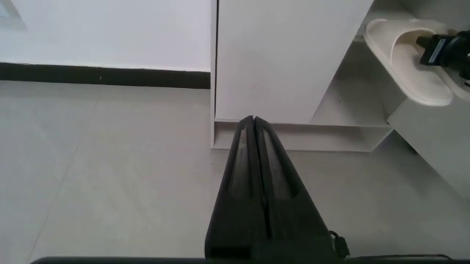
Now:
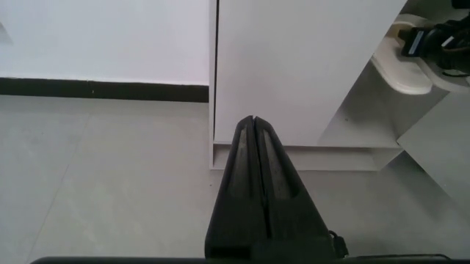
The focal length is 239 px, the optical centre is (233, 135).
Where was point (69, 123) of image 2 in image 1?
[78, 107]
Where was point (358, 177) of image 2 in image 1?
[351, 157]
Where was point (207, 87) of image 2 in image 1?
[208, 74]
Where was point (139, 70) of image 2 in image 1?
[144, 56]
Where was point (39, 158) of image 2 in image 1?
[50, 138]
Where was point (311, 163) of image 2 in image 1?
[306, 144]
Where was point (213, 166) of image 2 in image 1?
[214, 145]
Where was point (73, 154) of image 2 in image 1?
[82, 134]
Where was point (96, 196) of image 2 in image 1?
[104, 172]
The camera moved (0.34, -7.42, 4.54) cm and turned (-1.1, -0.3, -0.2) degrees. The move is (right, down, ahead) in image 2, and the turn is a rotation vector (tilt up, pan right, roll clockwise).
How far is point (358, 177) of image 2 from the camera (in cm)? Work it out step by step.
Match in image 1: (351, 157)
Lens distortion: small
Corrected for the turn = (351, 157) rotated by (1.1, 0.3, 0.2) degrees = (352, 153)
Disparity in y = 153 − 177 = -24 px
Pixels from centre = 153 − 135 = 18 px
Depth = (focal length × move down − pixels from centre × move ahead) ÷ disparity = (239 × (-7.42) − 18 × 4.54) ÷ (-24) = (-1773.38 − 81.72) ÷ (-24) = -1855.1 ÷ (-24) = 77.3 cm
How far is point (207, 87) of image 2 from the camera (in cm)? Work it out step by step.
Match in image 1: (208, 74)
Lens distortion: small
Corrected for the turn = (208, 74) rotated by (1.1, 0.3, 0.2) degrees = (209, 69)
Disparity in y = 69 − 87 = -18 px
Pixels from centre = 69 − 135 = -66 px
Depth = (focal length × move down − pixels from centre × move ahead) ÷ disparity = (239 × (-7.42) − (-66) × 4.54) ÷ (-18) = (-1773.38 − (-299.64)) ÷ (-18) = -1473.74 ÷ (-18) = 81.9 cm
